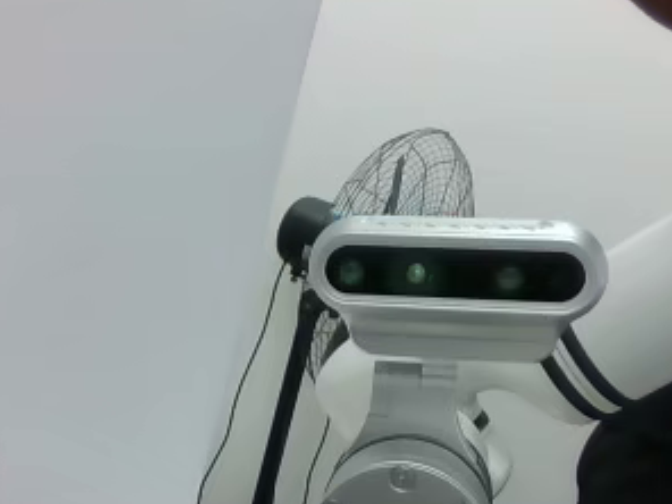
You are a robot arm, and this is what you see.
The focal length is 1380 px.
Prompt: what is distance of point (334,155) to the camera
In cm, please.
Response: 254.4 cm.

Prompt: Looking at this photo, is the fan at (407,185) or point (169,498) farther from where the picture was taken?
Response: The fan at (407,185).

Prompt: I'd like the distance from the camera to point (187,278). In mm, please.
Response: 842 mm.

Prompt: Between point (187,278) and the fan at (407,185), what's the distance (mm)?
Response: 1711 mm.

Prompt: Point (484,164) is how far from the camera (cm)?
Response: 254.7 cm.

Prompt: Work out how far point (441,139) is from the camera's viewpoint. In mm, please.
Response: 2532 mm.

